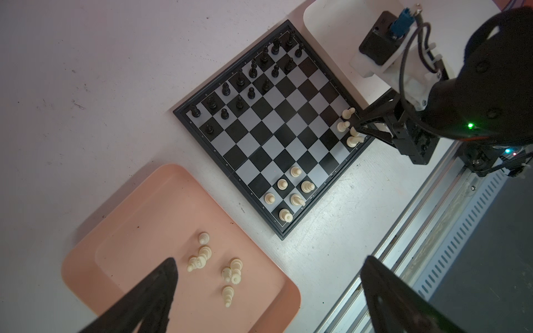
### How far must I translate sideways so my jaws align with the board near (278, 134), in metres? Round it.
right: 0.02 metres

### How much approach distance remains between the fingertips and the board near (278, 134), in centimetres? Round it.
around 23 centimetres

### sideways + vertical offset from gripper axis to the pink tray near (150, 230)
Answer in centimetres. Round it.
left: 17 centimetres, down: 12 centimetres

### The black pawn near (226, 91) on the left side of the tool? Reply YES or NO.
YES

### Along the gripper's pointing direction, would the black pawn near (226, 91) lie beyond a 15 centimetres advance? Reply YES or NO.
YES

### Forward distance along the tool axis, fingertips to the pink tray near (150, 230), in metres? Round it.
around 0.15 metres

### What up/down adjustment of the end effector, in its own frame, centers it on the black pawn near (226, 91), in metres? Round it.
up: 0.05 metres

